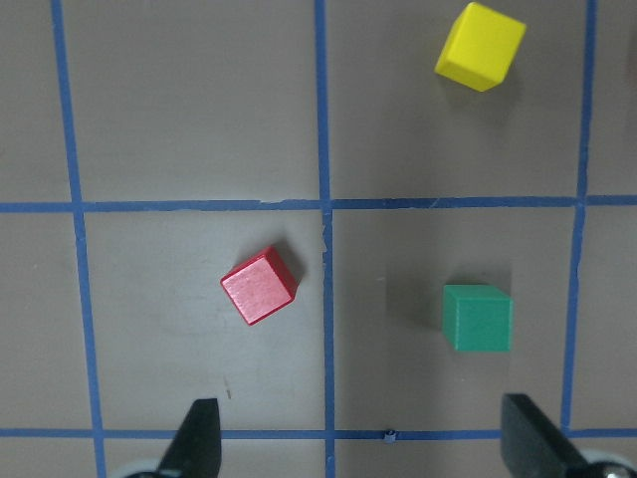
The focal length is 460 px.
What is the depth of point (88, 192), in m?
0.442
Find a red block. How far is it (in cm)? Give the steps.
Location: (260, 286)
Endpoints: (244, 262), (276, 310)
Size in the image = √((276 - 244)² + (310 - 262)²) = 58 px
Actual size ≈ 5.1 cm
Depth = focal length × actual size / size in the image = 460 × 5.1 / 58 = 40.4 cm
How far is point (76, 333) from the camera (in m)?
0.463
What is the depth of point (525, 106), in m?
0.425
